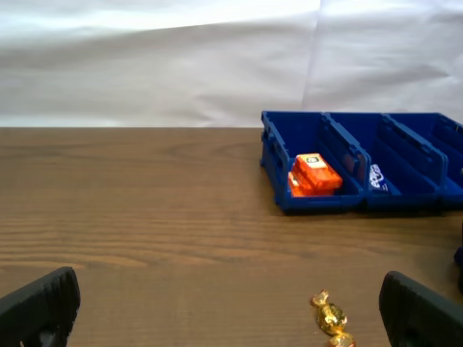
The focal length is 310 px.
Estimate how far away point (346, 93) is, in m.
0.59
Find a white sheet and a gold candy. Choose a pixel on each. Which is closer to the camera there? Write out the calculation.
White sheet: at (35, 63), depth ≈ 52.5 cm
Gold candy: at (331, 318), depth ≈ 26.1 cm
Depths: 26.1 < 52.5
Answer: gold candy
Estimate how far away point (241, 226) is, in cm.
37.3
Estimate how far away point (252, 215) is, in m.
0.39
